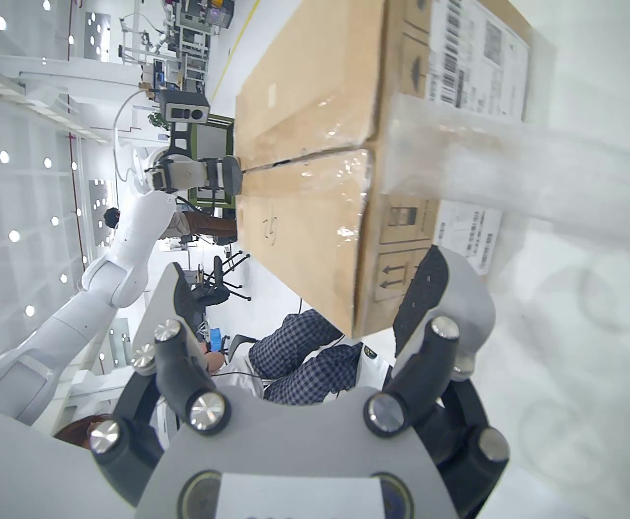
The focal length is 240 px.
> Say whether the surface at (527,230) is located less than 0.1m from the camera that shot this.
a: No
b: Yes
a
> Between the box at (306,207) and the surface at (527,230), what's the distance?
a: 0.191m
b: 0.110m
a
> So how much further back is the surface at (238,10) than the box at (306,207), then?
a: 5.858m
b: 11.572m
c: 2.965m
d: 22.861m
c
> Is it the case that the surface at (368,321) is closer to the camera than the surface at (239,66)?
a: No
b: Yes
b
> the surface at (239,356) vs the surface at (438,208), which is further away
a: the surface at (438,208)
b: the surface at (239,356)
b
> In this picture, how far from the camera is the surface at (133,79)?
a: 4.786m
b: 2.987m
a
